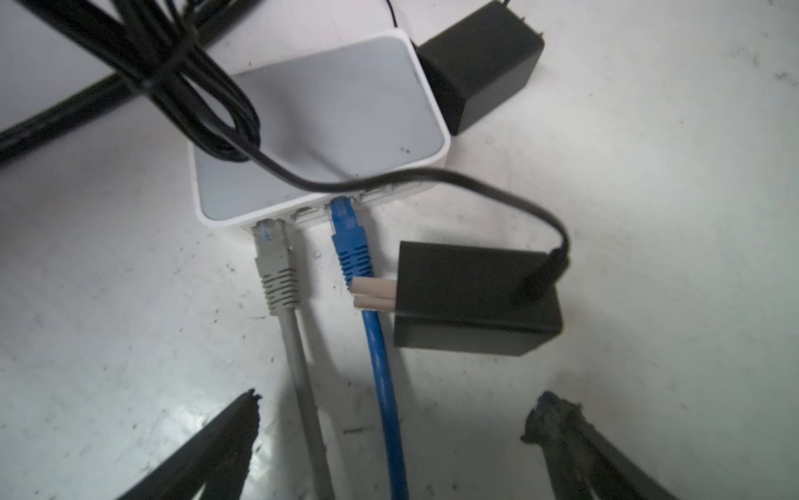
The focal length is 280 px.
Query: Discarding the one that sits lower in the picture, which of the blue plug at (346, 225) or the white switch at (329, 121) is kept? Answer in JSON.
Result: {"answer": "the white switch"}
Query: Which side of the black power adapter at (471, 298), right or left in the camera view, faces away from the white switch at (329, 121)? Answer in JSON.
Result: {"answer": "right"}
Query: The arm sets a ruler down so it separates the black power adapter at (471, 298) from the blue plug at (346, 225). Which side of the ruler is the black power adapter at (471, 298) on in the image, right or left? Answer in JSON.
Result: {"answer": "right"}
